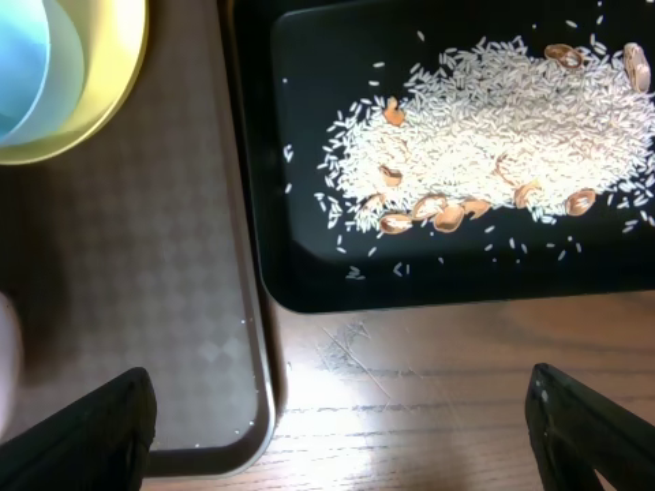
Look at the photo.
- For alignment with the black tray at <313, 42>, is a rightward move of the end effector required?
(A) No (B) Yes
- (A) No
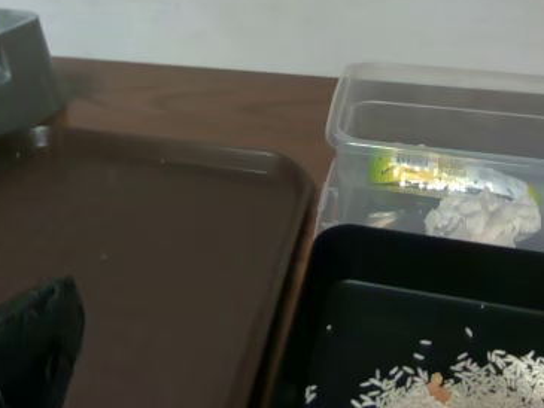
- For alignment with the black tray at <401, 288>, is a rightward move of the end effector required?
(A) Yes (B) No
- (A) Yes
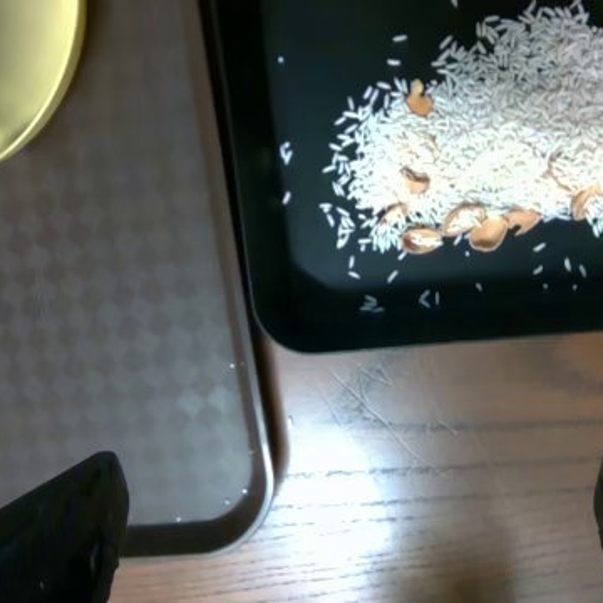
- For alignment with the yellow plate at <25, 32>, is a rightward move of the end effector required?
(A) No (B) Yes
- (A) No
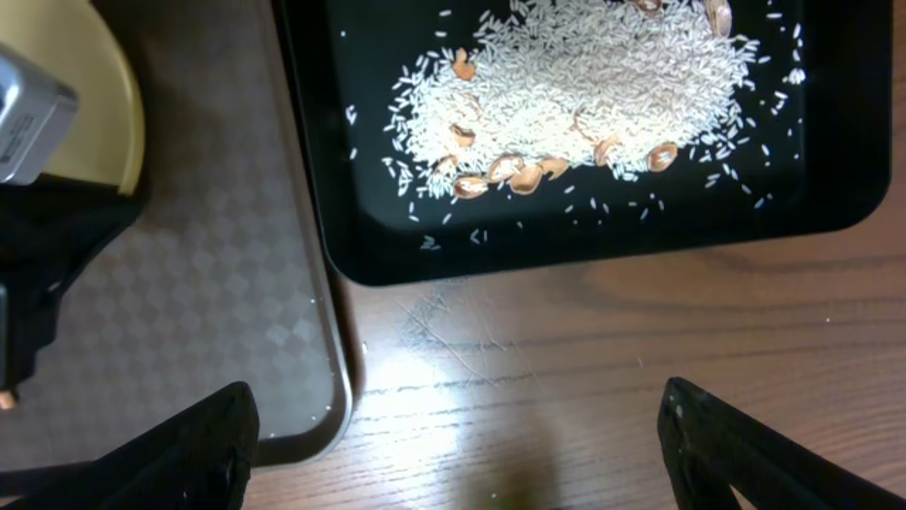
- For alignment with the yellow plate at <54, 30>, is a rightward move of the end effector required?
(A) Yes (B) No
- (B) No
